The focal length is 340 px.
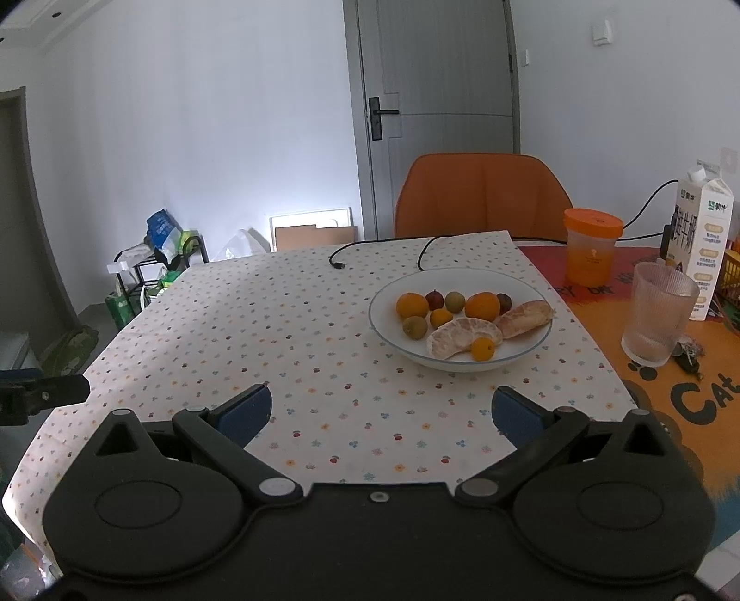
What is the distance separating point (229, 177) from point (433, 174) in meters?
1.422

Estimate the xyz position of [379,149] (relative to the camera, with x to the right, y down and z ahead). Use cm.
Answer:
(-0.5, -82.0, 168.4)

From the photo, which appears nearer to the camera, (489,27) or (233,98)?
(489,27)

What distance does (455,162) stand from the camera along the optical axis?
835 mm

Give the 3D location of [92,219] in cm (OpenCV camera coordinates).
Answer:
(-209.5, -62.4, 178.8)

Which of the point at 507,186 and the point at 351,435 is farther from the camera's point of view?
the point at 507,186

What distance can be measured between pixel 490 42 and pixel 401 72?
529mm

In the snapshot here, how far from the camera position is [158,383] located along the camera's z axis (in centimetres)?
35.4

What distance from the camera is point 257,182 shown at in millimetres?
1775

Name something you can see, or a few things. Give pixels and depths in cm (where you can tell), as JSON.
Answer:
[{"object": "ribbed glass", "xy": [659, 319]}, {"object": "white plate", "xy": [523, 287], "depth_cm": 41.5}, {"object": "black cable", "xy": [383, 241]}, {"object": "orange chair", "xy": [481, 197], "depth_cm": 85.1}, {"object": "milk carton", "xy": [703, 241]}, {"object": "orange-lidded jar", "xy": [592, 248], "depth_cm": 44.8}]

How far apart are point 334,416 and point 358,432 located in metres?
0.031

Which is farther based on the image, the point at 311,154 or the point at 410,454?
the point at 311,154

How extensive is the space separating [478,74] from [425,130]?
44.8cm

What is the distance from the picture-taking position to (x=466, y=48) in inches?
54.93

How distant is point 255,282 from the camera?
582 millimetres

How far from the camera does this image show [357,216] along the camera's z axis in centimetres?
188.1

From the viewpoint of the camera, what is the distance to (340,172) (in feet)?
5.786

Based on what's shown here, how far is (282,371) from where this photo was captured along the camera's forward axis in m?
0.366
